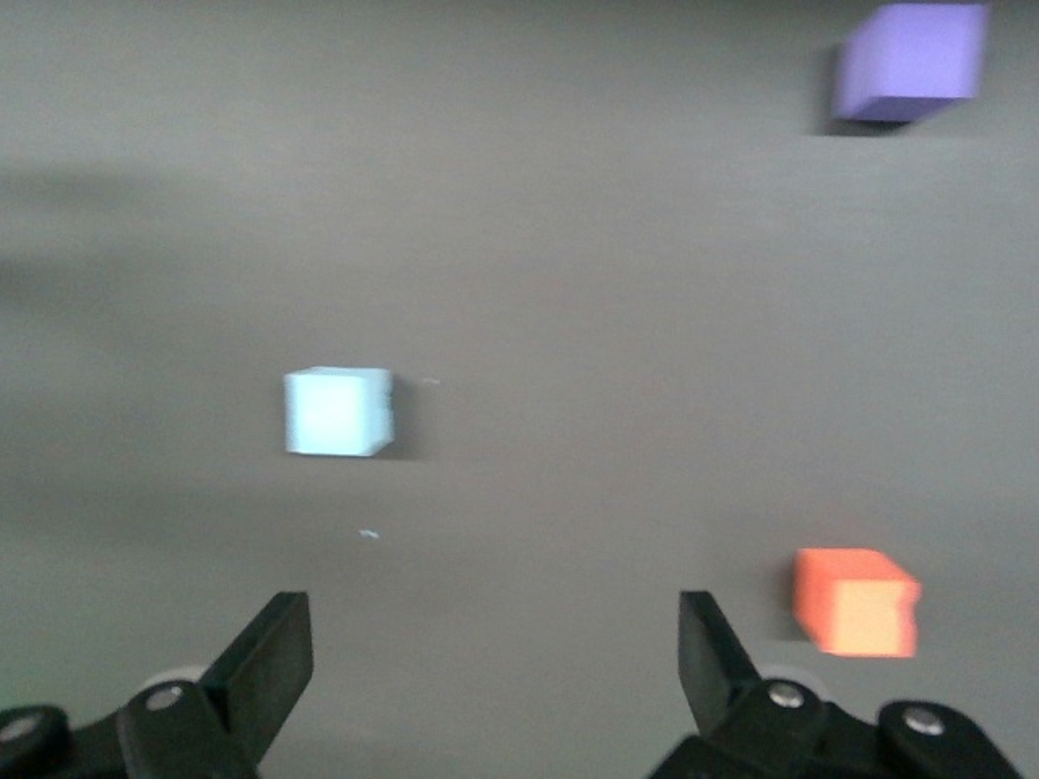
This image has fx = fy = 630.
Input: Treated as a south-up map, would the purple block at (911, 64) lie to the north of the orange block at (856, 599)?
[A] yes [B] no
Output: B
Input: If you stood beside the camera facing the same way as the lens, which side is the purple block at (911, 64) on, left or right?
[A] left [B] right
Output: B
